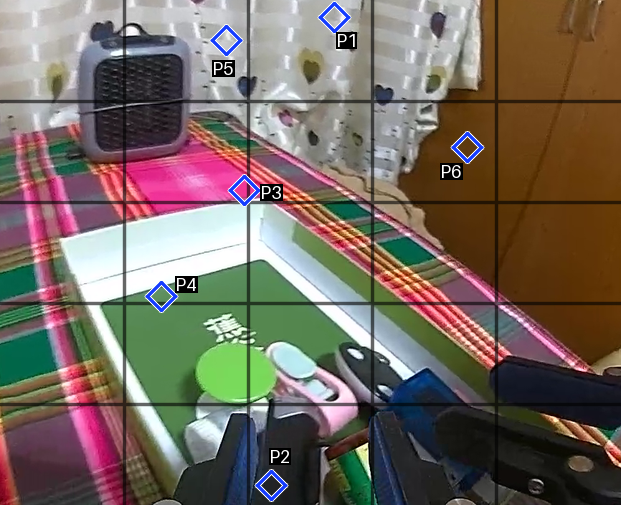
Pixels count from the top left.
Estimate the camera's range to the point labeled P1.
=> Roughly 0.79 m from the viewpoint.
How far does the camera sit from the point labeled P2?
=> The camera is 0.14 m from the point labeled P2.
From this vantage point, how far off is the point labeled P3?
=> I'd say 0.41 m.
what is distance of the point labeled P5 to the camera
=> The camera is 0.75 m from the point labeled P5.
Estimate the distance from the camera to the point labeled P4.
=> Roughly 0.25 m from the viewpoint.
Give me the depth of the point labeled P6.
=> Roughly 1.00 m from the viewpoint.
